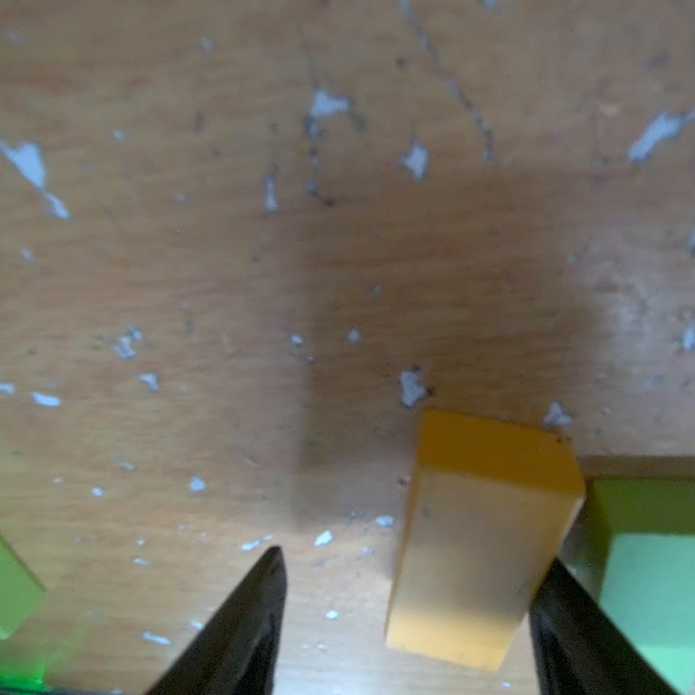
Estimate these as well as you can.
Is the yellow block located at (485, 541) to the gripper's left or to its right?
=> right
Please give the three-axis offset from the jaws to the green block located at (666, 558).
=> right: 50 mm / up: 22 mm / back: 14 mm
What is the distance between the camera and the yellow block located at (485, 541)?
=> 72 mm
